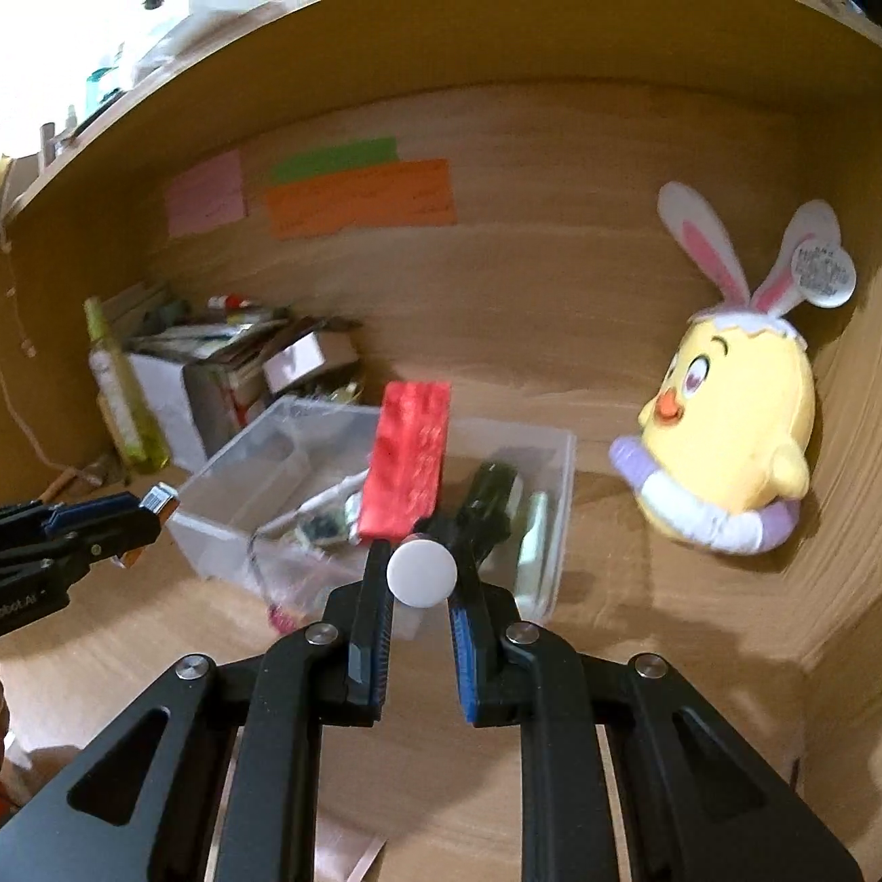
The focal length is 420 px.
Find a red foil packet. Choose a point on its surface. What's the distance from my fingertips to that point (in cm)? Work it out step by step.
Where the fingertips would meet: pixel (417, 566), depth ≈ 12.9 cm
Red foil packet: pixel (401, 485), depth ≈ 29.8 cm
Forward = object depth − fingertip depth = 29.8 − 12.9 = 16.9 cm
Right of the fingertips ≈ -1.0 cm
Down from the fingertips ≈ -1.2 cm
Distance = √(forward² + right² + down²) = √(16.9² + (-1.0)² + (-1.2)²) = 17.0 cm
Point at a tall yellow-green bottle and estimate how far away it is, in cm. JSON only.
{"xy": [138, 436], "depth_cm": 40.1}
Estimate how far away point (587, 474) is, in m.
0.363
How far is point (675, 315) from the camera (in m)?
0.302
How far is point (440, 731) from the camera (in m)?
0.193
